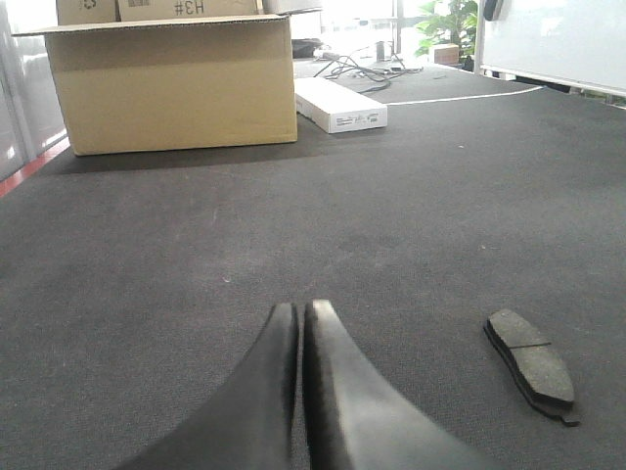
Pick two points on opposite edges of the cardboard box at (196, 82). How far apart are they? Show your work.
Actual size ~ 46.0 cm
Endpoints: (56, 91), (293, 77)
Size in the image = sqrt((293 - 56)**2 + (91 - 77)**2) = 237 px
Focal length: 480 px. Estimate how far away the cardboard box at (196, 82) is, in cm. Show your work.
Depth = focal length * actual size / size in the image = 480 * 46.0 / 237 = 93.2 cm
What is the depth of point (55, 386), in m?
0.376
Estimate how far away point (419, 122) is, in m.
1.125
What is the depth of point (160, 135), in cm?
99.5
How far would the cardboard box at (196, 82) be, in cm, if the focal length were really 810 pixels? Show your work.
Depth = focal length * actual size / size in the image = 810 * 46.0 / 237 = 157.2 cm
